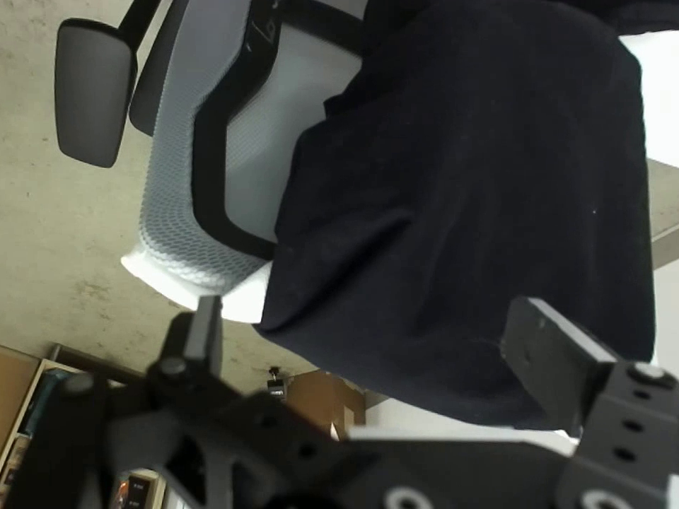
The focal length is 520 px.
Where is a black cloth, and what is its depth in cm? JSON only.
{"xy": [469, 199], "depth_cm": 21.8}
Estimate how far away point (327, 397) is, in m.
2.590
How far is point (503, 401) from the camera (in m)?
0.218
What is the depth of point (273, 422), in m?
0.090
